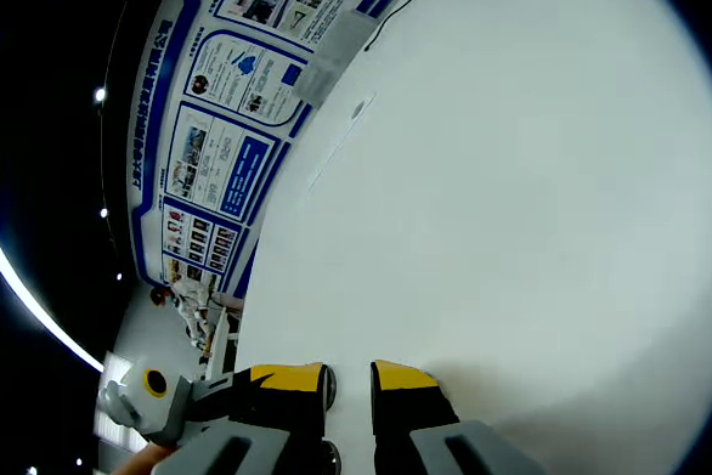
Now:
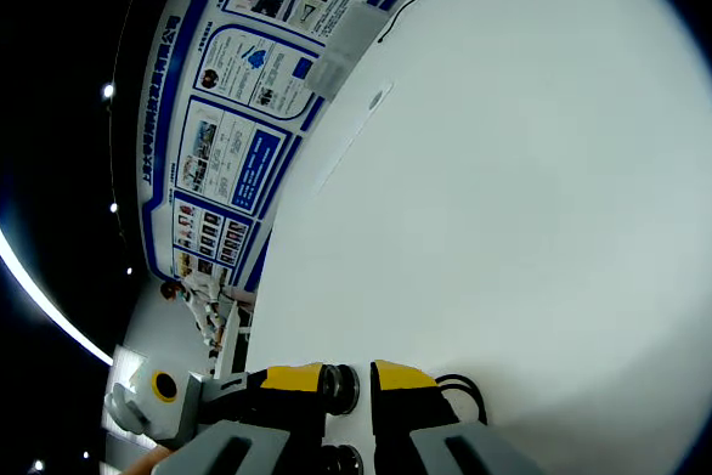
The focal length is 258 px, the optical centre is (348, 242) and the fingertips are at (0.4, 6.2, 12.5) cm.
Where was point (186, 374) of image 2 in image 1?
[176, 374]
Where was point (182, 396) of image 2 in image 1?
[172, 392]
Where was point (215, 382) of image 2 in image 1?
[204, 382]
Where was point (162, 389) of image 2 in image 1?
[152, 384]
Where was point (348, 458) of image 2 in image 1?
[327, 454]
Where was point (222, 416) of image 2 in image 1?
[216, 414]
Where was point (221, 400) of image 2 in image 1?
[212, 399]
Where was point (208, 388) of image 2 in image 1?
[197, 388]
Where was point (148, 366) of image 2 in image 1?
[139, 366]
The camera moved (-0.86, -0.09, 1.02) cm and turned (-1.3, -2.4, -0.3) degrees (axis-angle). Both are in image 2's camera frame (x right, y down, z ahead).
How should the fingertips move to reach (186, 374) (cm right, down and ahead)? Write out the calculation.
Match in image 1: (176, 374)
Lens distortion: too large to triangulate
Estimated depth ≈ 18.0 cm
Right of the camera ≈ -15.0 cm
Down from the camera ≈ 12.2 cm
From the fingertips = (right, down, depth) - fingertips = (-15.0, 12.2, 18.0) - (0.4, 6.2, 12.5) = (-15.4, 6.0, 5.5) cm
Between the fingers? no
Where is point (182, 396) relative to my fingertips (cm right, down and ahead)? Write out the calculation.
Match in image 1: (172, 392)
Lens distortion: too large to triangulate
Estimated depth ≈ 15.6 cm
Right of the camera ≈ -14.2 cm
Down from the camera ≈ 13.1 cm
From the fingertips = (right, down, depth) - fingertips = (-14.2, 13.1, 15.6) - (0.4, 6.2, 12.5) = (-14.6, 6.9, 3.1) cm
Between the fingers? no
